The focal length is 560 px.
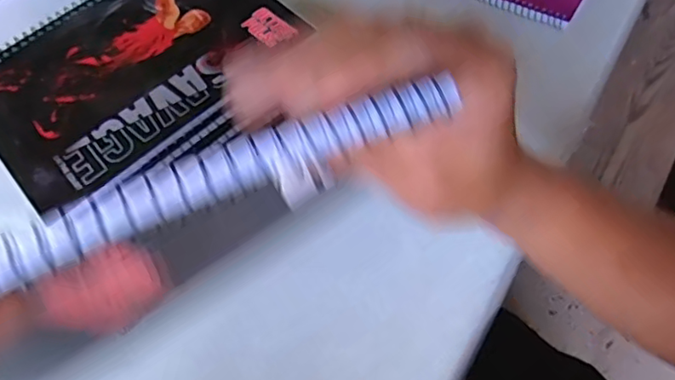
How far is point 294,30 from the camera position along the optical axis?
1.220 feet

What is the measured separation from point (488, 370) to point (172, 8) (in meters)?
0.392

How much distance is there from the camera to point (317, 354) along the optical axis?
378 millimetres

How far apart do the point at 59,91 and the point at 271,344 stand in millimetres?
212

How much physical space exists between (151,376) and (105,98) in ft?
0.595

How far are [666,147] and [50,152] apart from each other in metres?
1.097

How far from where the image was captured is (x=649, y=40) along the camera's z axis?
1215 mm

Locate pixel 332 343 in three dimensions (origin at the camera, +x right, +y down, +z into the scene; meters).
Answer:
(-0.001, 0.101, 0.379)

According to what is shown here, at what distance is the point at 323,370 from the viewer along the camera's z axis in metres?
0.374

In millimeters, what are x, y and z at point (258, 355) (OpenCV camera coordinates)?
(-49, 108, 381)

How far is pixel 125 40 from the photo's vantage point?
0.389m

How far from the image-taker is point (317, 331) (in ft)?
1.255

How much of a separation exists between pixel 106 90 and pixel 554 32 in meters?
0.351

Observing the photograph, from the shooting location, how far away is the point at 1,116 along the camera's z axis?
37.2 cm

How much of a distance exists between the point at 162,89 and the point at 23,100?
0.088 m

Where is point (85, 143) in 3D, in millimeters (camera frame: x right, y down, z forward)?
(-149, -29, 355)

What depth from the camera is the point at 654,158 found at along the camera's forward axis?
1056 millimetres

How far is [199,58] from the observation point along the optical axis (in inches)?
14.66
